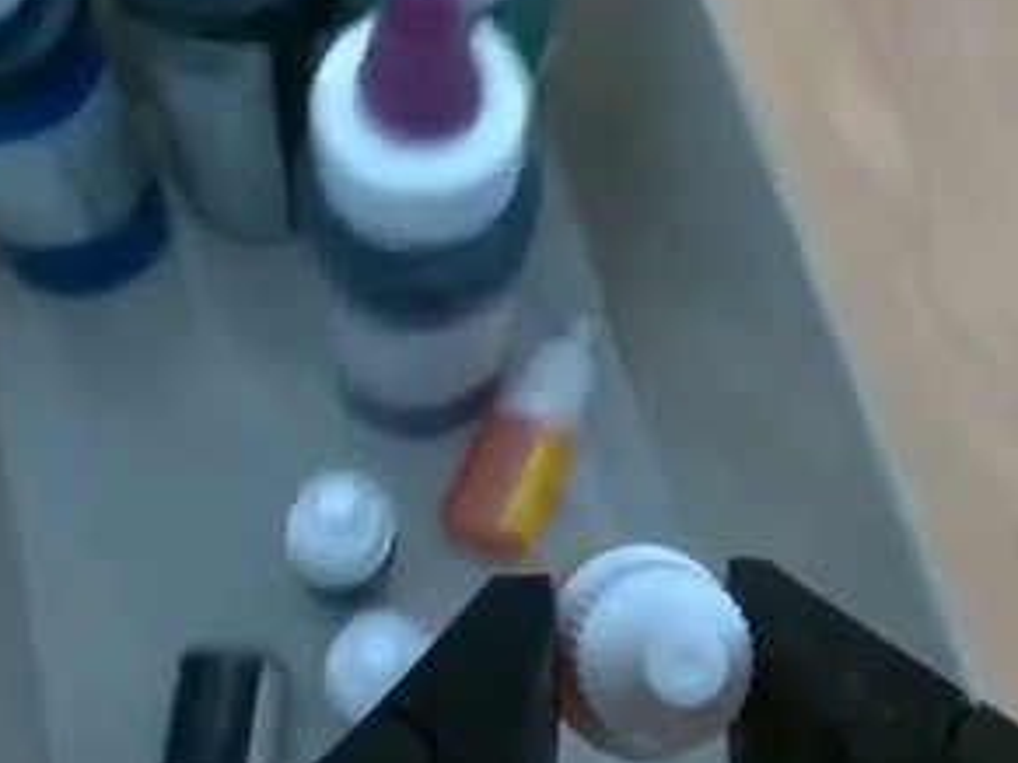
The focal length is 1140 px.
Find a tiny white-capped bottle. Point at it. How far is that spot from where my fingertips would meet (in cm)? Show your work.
Where the fingertips would meet: pixel (635, 605), depth ≈ 10.9 cm
Tiny white-capped bottle: pixel (645, 645), depth ≈ 8.4 cm
Ahead = object depth − fingertip depth = 8.4 − 10.9 = -2.5 cm
Right of the fingertips ≈ -0.2 cm
Down from the fingertips ≈ -0.1 cm
Straight-line distance = √(ahead² + right² + down²) = √((-2.5)² + (-0.2)² + (-0.1)²) = 2.5 cm
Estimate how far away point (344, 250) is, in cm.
16.8
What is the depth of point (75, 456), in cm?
22.1
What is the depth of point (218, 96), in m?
0.19
